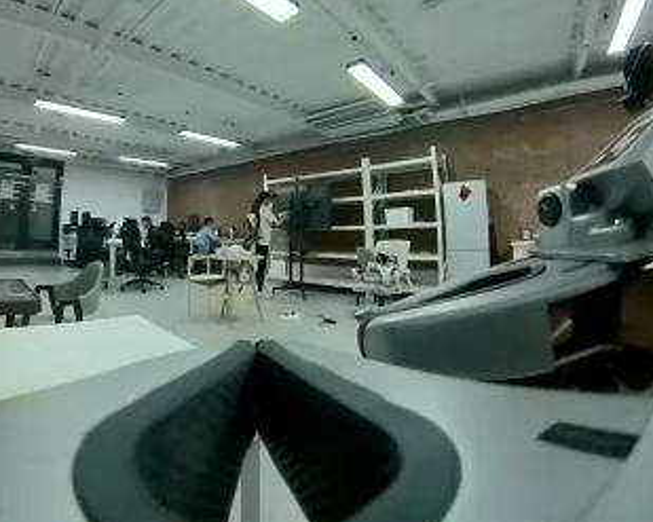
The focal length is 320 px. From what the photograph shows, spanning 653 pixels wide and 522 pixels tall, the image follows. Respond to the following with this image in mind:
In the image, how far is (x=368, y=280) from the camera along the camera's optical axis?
3520 mm

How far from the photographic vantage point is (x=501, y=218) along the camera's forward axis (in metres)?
4.24

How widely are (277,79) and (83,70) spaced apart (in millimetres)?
2411

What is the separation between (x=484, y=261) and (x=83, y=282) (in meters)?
4.07

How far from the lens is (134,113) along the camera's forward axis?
393.3 cm

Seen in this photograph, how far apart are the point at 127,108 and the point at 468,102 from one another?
5030 mm

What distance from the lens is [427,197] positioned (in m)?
4.58

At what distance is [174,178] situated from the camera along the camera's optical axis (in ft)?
16.98

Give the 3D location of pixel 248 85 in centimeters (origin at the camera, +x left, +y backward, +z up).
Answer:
(93.4, -351.8, 220.4)

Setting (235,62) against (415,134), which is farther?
(415,134)

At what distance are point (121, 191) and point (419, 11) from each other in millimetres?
5089

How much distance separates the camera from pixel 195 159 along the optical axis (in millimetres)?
5043

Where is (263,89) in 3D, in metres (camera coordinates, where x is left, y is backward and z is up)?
(0.777, -3.720, 2.241)

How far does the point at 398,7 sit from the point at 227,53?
1784 mm

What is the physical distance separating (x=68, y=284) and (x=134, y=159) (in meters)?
3.88

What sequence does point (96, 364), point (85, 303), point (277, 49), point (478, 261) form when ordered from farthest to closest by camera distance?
point (478, 261) > point (277, 49) > point (85, 303) > point (96, 364)

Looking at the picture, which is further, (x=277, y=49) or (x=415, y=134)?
(x=415, y=134)

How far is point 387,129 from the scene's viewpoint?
477.0 cm

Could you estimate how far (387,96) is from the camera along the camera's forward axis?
3.35 metres

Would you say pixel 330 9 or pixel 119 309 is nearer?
pixel 330 9

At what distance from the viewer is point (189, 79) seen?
2799 mm

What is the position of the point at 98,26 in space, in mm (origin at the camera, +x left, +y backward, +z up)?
(1989, -1840, 2039)

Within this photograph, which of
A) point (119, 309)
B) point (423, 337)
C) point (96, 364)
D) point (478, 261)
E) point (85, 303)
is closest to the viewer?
point (423, 337)
